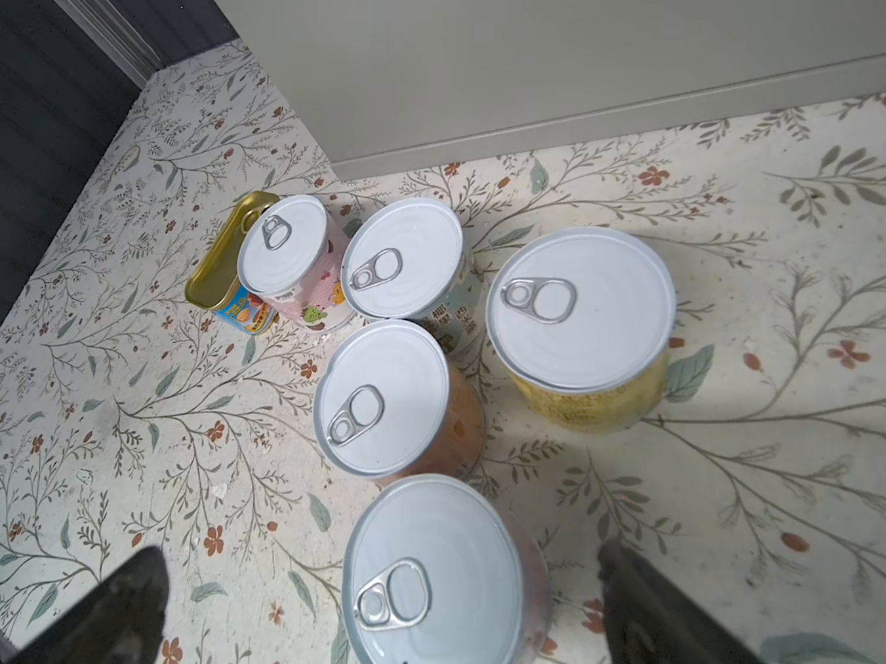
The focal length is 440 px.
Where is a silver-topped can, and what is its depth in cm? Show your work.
Location: (399, 411)
Opposite edges: (387, 320), (405, 475)
Size in pixels = sqrt((405 - 387)^2 + (475 - 320)^2) = 156 px
Physical size: about 7.4 cm
Distance = focal length * physical size / size in pixels = 440 * 7.4 / 156 = 20.9 cm
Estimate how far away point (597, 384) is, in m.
0.173
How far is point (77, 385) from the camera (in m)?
0.455
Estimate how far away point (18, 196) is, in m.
0.665
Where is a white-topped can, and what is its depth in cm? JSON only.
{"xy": [446, 581], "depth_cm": 16.8}
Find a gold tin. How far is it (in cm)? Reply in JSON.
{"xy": [582, 299], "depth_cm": 19.1}
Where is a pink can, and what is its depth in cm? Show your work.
Location: (294, 247)
Opposite edges: (258, 219), (353, 314)
Size in pixels = sqrt((353 - 258)^2 + (314 - 219)^2) = 134 px
Physical size: about 9.4 cm
Distance = focal length * physical size / size in pixels = 440 * 9.4 / 134 = 30.9 cm
